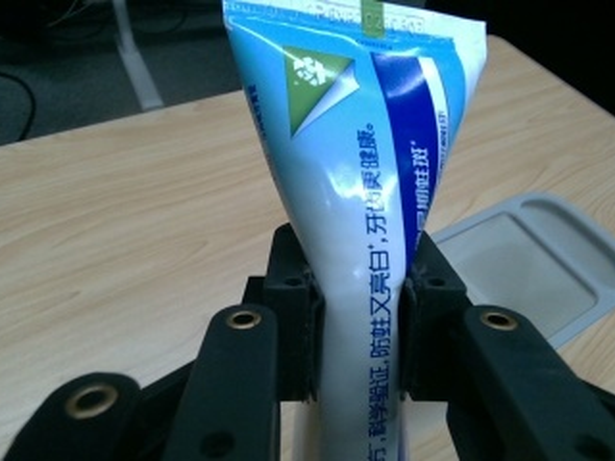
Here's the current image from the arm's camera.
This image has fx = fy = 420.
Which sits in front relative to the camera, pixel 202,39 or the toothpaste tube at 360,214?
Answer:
toothpaste tube at 360,214
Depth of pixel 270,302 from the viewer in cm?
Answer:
7.8
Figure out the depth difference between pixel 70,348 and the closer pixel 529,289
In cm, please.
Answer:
4.3
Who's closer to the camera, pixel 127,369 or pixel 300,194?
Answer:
pixel 300,194
